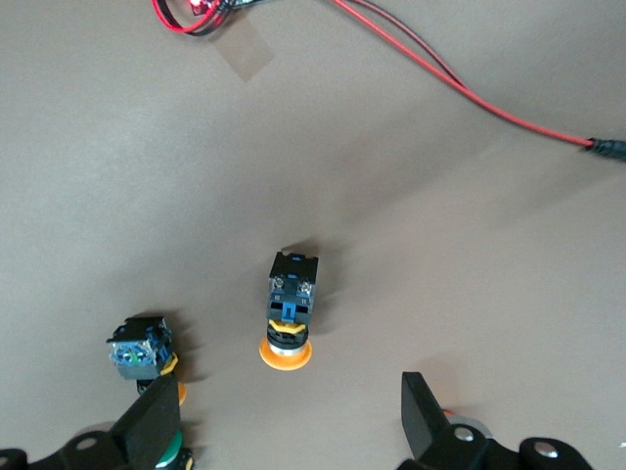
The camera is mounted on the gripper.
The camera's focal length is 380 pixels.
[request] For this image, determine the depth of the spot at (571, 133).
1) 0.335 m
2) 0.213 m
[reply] 2
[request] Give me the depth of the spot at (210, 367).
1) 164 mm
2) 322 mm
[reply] 2
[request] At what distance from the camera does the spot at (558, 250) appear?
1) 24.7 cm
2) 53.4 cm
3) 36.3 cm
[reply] 1
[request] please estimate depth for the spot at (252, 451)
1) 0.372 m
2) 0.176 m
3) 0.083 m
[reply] 1
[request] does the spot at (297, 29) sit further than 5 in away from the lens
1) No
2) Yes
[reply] 2
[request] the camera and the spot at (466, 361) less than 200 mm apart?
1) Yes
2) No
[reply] 2
